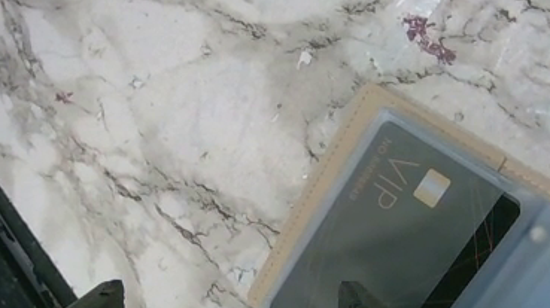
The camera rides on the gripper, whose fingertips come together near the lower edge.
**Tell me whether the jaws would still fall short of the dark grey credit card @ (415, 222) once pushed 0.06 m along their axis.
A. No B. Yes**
A

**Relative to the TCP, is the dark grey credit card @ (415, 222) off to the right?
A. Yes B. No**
A

